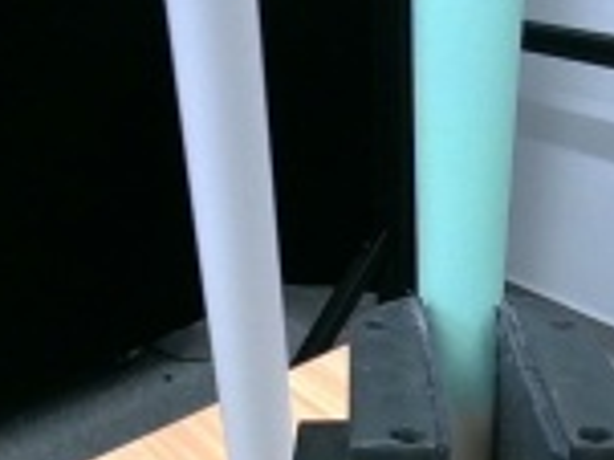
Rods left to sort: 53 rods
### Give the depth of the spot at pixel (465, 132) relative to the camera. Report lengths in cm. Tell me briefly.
Estimated at 9 centimetres.

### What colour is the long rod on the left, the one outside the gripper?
White, slightly lavender

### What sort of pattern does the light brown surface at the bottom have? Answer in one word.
Woodgrain

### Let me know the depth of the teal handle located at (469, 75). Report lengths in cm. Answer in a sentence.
That's 9 centimetres.

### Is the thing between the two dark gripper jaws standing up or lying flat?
Standing upright

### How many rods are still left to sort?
There are 53 rods left to sort.

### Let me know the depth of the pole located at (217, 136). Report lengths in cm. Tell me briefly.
20 centimetres or so.

